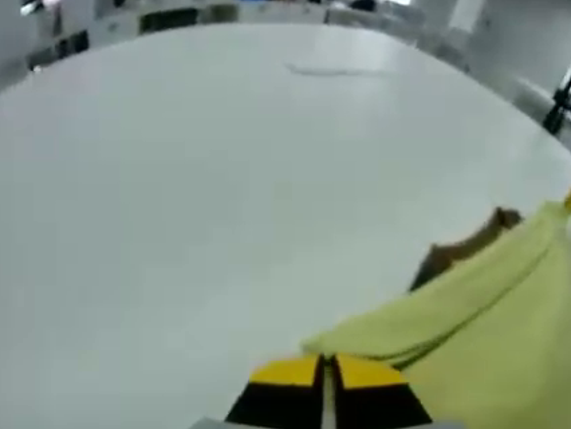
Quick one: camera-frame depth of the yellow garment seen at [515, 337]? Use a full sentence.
The camera is separated from the yellow garment seen at [515, 337] by 13.9 cm.
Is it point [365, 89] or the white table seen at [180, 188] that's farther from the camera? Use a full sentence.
Between point [365, 89] and the white table seen at [180, 188], the greater distance from the camera belongs to point [365, 89].
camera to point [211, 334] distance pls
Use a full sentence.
The camera is separated from point [211, 334] by 14.7 cm.
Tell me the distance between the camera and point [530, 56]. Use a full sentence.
The camera's distance to point [530, 56] comes out to 239.4 cm.
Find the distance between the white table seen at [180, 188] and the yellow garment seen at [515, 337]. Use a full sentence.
The distance of the white table seen at [180, 188] from the yellow garment seen at [515, 337] is about 28.6 cm.
